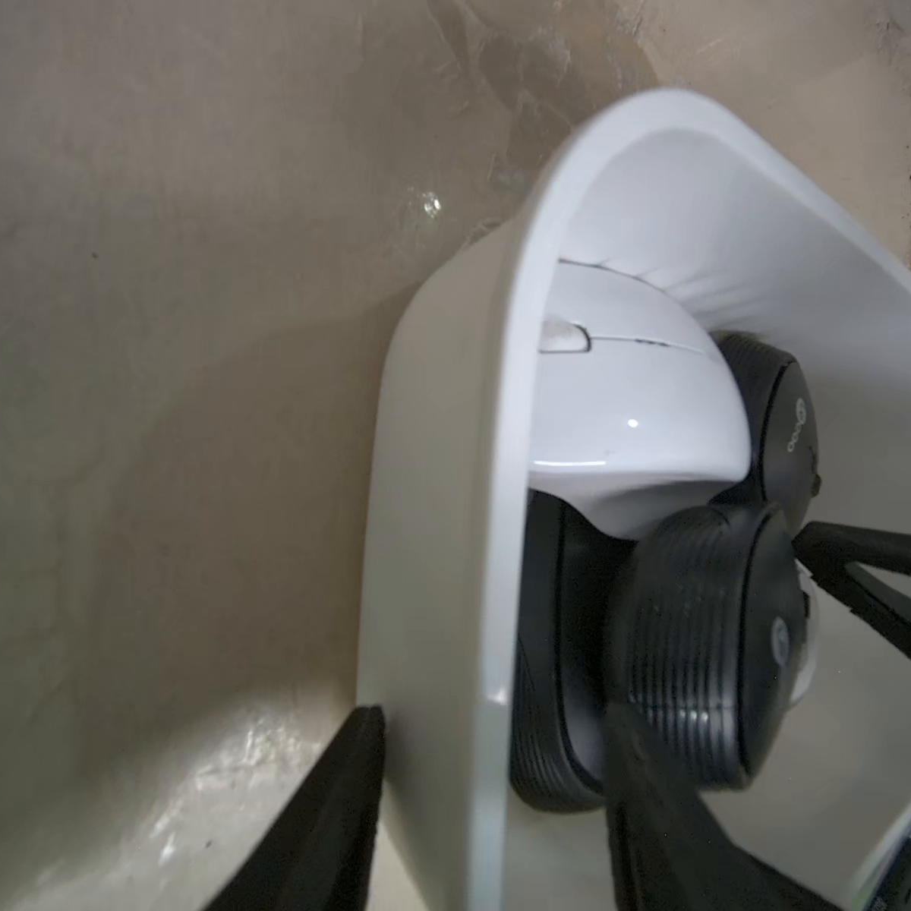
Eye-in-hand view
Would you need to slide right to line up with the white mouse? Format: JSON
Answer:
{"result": true}
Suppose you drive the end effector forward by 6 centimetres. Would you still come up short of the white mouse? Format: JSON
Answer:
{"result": false}
